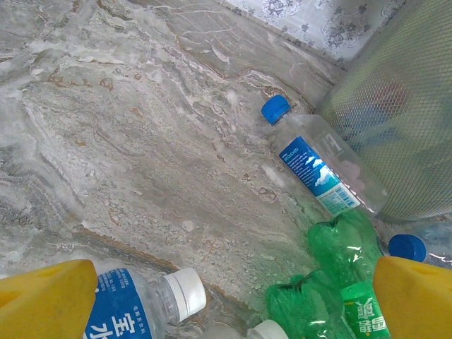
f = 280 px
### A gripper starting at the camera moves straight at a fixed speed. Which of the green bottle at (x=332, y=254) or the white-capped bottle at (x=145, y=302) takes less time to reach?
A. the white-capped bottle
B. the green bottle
A.

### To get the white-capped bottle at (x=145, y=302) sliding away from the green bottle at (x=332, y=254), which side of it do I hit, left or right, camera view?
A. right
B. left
A.

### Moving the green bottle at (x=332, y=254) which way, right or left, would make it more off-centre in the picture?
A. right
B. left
A.

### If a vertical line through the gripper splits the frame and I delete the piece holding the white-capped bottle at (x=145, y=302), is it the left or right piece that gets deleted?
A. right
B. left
B.

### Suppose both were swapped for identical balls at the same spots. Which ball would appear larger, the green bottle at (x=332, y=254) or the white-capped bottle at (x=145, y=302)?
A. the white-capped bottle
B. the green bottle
A.

